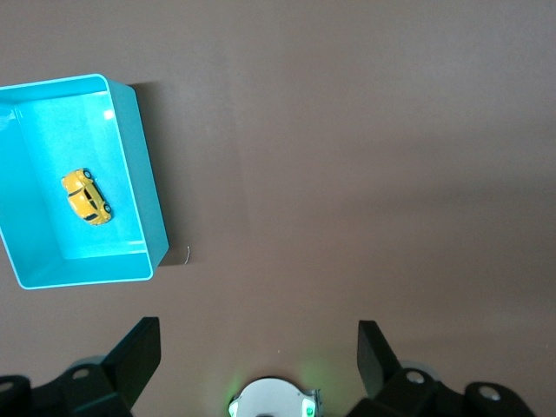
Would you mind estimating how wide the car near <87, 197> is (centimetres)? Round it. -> I'd say 5 cm.
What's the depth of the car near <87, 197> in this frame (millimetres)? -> It's roughly 592 mm from the lens.
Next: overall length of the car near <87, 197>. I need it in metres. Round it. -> I make the car near <87, 197> about 0.10 m.
